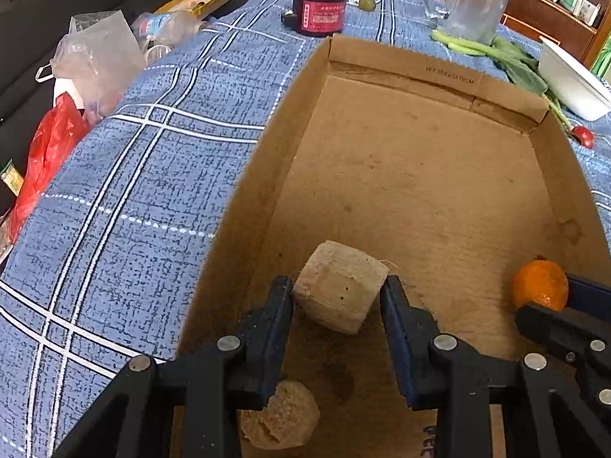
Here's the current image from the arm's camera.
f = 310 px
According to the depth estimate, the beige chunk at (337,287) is 108 mm from the camera.
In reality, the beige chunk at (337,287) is 29 mm wide.
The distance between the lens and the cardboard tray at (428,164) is 193 mm.
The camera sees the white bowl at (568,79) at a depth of 264 mm.
